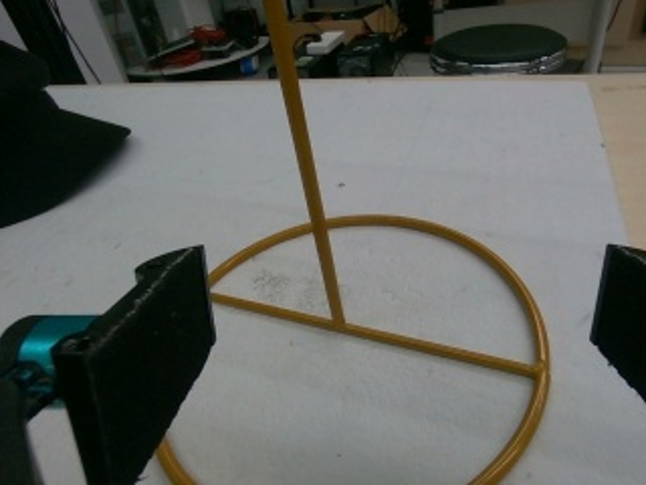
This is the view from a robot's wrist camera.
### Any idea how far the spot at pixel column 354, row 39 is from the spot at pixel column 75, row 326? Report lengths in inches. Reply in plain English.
Roughly 80 inches.

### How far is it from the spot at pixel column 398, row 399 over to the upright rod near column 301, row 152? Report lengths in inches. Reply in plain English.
approx 4 inches

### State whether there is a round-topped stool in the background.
Yes, a stool with a round, dark top is in the background.

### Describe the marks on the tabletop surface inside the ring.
small dark specks and smudges

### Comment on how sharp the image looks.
The image is a little soft and grainy, but the main shapes are clear.

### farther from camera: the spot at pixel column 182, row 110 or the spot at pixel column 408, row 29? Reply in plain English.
The spot at pixel column 408, row 29 is deeper.

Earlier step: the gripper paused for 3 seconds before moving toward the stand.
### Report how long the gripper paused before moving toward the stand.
The gripper paused for 3 seconds.

